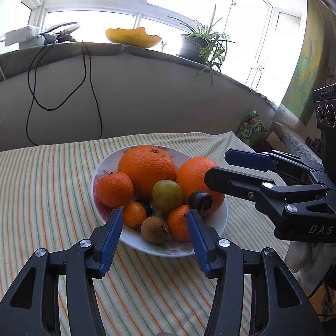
How much more distant than the brown kiwi at (x=155, y=229) is the white floral plate at (x=220, y=221) (cm)?
4.4 cm
If you stretched a string from pixel (x=59, y=152) straight to the green packet at (x=250, y=127), how long would it be (cm)?
88.7 cm
Work out which of the green packet at (x=250, y=127) and pixel (x=64, y=155) is closer to the camera.
pixel (x=64, y=155)
How far back from the lens is the dark plum at (x=200, y=201) (cm)?
14.4 cm
